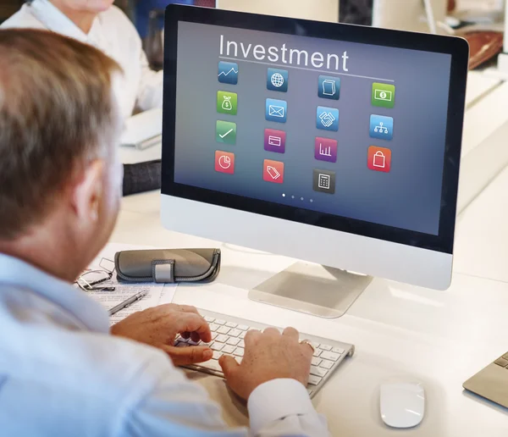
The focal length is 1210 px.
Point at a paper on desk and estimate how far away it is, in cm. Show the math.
Position in the image: (127, 289)
Edge pixels: (93, 261), (156, 306)
Size in the image = sqrt((156 - 93)**2 + (306 - 261)**2) = 77 px
Real size ~ 12.3 cm
Distance = focal length * real size / size in the image = 1210 * 12.3 / 77 = 193.3 cm
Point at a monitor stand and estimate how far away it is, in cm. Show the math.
Position in the image: (311, 290)
Edge pixels: (249, 291), (367, 285)
Size in the image = sqrt((367 - 249)**2 + (291 - 285)**2) = 118 px
Real size ~ 19.1 cm
Distance = focal length * real size / size in the image = 1210 * 19.1 / 118 = 195.9 cm
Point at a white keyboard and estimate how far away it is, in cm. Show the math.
Position in the image: (236, 345)
Edge pixels: (177, 338), (351, 355)
Size in the image = sqrt((351 - 177)**2 + (355 - 338)**2) = 175 px
Real size ~ 25.4 cm
Distance = focal length * real size / size in the image = 1210 * 25.4 / 175 = 175.6 cm
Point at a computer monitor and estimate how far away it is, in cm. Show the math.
Position in the image: (314, 148)
Edge pixels: (164, 67), (454, 227)
Size in the image = sqrt((454 - 164)**2 + (227 - 67)**2) = 331 px
Real size ~ 50.2 cm
Distance = focal length * real size / size in the image = 1210 * 50.2 / 331 = 183.5 cm
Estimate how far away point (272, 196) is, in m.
1.889
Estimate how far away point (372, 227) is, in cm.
182.1
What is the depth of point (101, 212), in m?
1.445
